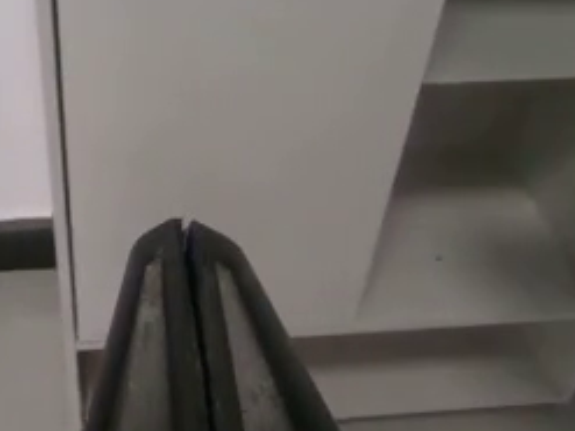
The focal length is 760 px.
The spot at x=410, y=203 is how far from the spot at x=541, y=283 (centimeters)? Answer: approximately 12.8 cm
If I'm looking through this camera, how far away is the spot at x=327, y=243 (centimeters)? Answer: approximately 53.5 cm
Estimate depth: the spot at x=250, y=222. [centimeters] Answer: approximately 50.4 cm
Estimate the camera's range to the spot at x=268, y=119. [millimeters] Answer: approximately 462 mm
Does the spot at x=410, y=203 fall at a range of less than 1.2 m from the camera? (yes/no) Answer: yes
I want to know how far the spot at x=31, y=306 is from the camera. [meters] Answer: approximately 0.698 m
